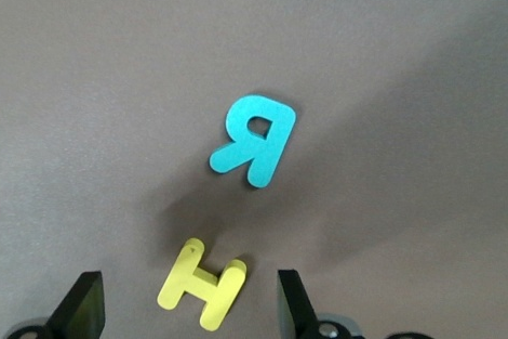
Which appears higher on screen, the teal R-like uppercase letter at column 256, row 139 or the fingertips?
The teal R-like uppercase letter at column 256, row 139.
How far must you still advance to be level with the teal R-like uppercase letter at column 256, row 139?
0.3 inches.
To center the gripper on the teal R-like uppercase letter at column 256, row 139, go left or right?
Right.
